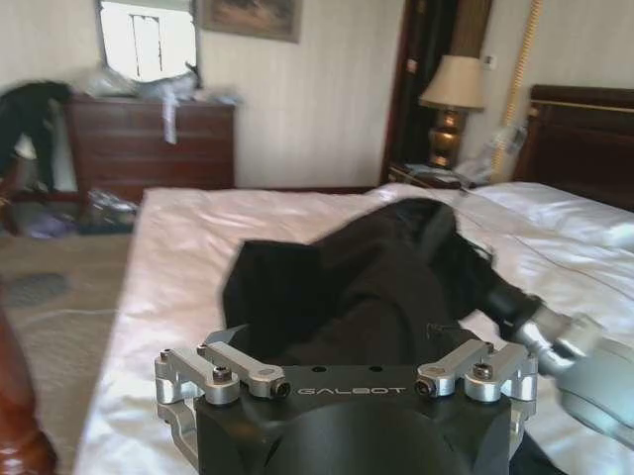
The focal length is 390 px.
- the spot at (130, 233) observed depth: 2.79m
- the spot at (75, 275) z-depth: 2.20m
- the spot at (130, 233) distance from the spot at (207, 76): 1.49m
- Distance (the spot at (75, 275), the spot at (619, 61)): 3.05m
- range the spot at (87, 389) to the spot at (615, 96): 2.63m
